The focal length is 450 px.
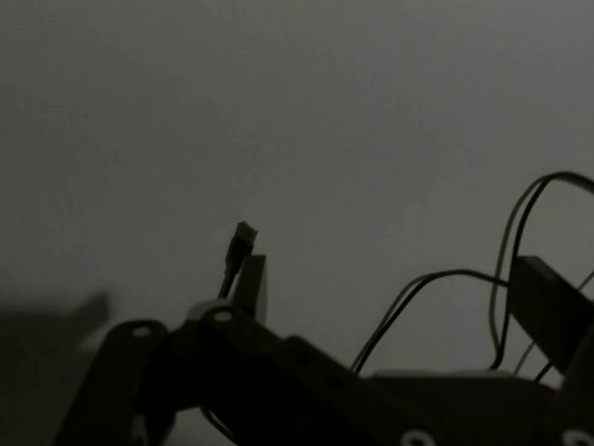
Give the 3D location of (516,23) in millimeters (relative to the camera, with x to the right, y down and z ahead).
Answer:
(128, -117, 265)

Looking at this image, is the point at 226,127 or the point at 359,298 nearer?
the point at 226,127

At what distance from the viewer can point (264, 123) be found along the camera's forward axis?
27.6 cm

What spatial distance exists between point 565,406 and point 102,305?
301 millimetres

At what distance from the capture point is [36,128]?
0.873 feet

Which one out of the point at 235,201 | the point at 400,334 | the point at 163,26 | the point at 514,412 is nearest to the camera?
the point at 514,412

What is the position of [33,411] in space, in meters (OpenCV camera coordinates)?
(-0.201, 0.144, 0.347)

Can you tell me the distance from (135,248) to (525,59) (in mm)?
271

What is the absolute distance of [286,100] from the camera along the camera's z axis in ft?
0.893

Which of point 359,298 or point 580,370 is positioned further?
point 359,298

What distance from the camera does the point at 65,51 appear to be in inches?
9.91

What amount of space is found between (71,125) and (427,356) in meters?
0.298

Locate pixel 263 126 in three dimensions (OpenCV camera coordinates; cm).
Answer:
(-2.1, -5.9, 27.6)

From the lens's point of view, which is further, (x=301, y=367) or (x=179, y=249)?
(x=179, y=249)

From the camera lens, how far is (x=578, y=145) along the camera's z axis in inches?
11.63

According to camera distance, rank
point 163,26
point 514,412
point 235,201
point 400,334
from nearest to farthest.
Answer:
point 514,412
point 163,26
point 235,201
point 400,334

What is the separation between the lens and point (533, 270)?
14.4 cm

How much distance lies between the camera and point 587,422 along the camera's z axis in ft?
0.236

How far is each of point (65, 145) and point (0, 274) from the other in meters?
0.104

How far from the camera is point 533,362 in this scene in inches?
14.36

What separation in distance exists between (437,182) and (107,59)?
0.213 m

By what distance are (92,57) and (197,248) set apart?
129 millimetres

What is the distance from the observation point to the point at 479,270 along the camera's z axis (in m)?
0.327
